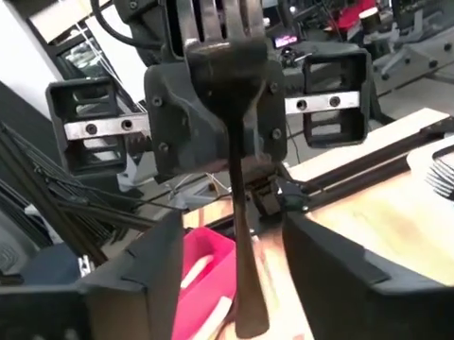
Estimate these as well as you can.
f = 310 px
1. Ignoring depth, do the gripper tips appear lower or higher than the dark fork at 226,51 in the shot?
lower
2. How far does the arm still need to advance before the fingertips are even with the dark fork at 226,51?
2.7 centimetres
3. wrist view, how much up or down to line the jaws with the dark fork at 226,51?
5.7 centimetres up
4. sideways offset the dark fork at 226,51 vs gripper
0.5 centimetres to the left
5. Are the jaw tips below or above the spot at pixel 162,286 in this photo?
above
